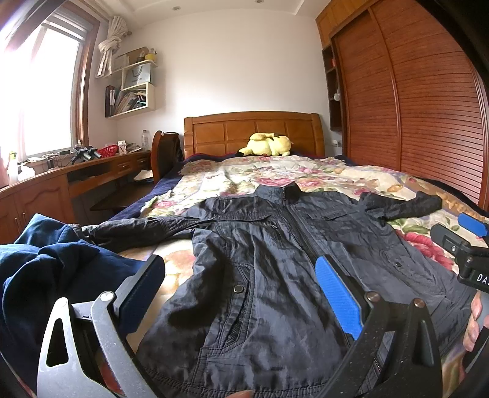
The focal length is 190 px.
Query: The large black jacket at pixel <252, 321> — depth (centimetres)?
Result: 19.0
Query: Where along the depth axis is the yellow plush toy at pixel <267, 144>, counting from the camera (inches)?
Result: 60.4
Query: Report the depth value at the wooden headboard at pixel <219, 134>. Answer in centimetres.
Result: 172.3
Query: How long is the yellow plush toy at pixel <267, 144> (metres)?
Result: 0.378
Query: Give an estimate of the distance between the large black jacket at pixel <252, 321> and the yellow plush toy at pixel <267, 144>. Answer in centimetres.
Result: 151.2
